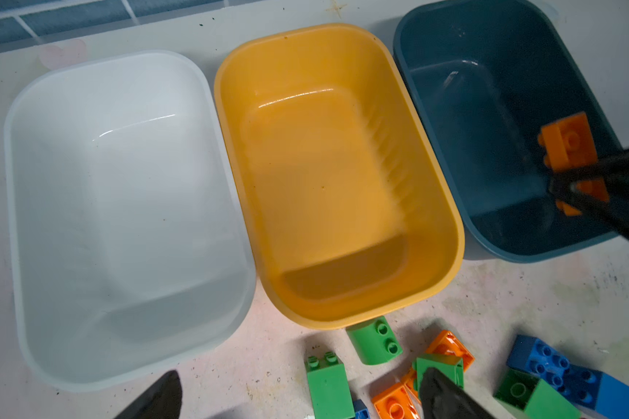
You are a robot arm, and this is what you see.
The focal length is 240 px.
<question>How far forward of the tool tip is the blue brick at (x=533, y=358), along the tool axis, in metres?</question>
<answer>~0.086 m</answer>
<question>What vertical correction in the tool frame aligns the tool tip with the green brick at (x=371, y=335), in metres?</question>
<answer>0.077 m down</answer>
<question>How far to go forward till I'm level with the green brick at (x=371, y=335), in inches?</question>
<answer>~3.5 in</answer>
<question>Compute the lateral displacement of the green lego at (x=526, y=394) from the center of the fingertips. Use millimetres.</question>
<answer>195 mm right</answer>
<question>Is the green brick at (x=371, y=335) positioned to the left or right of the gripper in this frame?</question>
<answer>right</answer>
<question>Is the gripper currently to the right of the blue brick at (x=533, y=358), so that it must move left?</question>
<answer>no</answer>
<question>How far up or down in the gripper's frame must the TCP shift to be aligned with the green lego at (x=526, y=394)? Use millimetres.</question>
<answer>121 mm down</answer>
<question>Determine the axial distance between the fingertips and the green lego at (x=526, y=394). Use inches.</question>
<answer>~2.6 in</answer>
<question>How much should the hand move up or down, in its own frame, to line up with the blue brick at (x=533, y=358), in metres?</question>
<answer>0.103 m down</answer>
